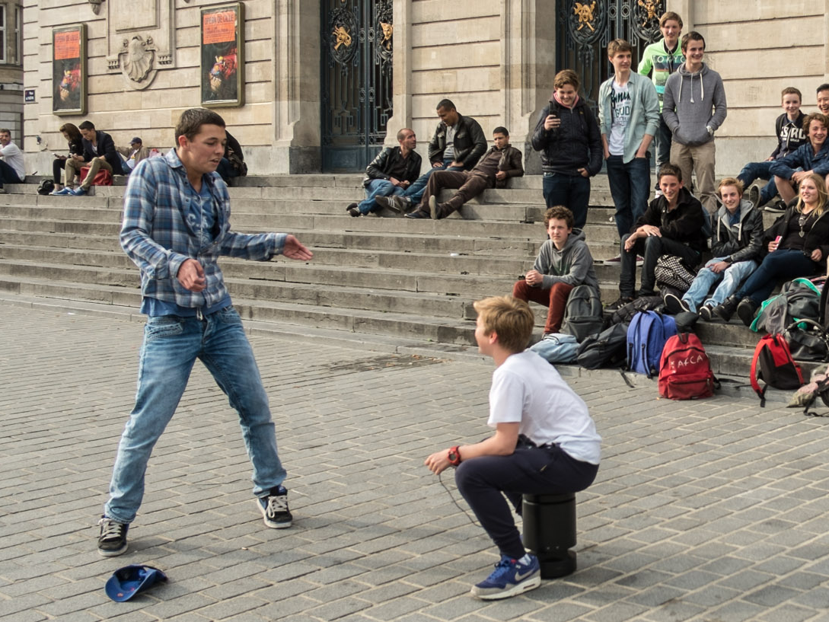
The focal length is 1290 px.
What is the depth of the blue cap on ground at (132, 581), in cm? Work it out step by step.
Edges: (107, 596), (159, 569)
Physical span ≈ 22.2 cm
Span in the image = √((159 − 107)² + (596 − 569)²) = 59 px
Distance from the camera = focal length × physical span / span in the image = 1290 × 22.2 / 59 = 485.4 cm
